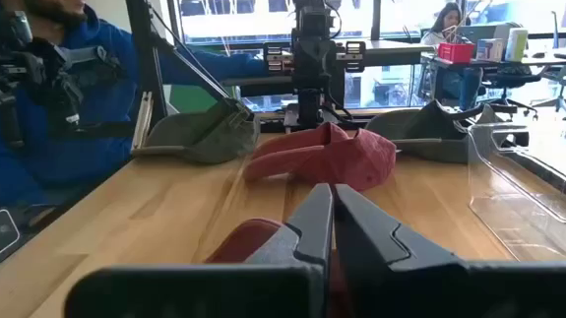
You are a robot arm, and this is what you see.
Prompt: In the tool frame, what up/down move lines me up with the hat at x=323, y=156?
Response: 0.126 meters down

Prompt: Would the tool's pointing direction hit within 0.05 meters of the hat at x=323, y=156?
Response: Nope

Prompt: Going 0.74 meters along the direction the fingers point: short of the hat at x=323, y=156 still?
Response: Nope

